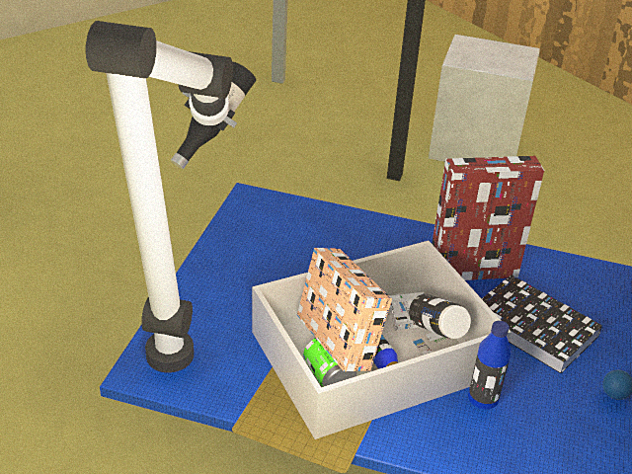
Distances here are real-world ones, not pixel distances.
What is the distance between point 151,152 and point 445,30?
3.474 m

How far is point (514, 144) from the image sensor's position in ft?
11.230

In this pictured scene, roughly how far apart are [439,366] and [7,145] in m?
2.436

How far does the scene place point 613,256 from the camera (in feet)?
10.252

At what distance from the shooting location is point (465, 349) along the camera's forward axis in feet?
5.347

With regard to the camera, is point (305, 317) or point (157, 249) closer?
point (157, 249)

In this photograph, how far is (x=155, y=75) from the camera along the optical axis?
4.313 ft

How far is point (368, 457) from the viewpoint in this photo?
1.563m

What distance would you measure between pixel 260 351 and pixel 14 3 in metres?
3.053

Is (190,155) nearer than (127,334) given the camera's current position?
Yes

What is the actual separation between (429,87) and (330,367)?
2637mm

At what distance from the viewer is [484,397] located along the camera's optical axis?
1.648m

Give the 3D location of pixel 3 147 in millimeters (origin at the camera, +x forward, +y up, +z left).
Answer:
(3484, 351, 1227)

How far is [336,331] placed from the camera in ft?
5.282

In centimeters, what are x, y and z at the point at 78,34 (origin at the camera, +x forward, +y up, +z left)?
(431.8, 98.7, 115.5)

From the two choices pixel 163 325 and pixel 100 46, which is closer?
pixel 100 46

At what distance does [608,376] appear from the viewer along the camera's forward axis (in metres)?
1.686
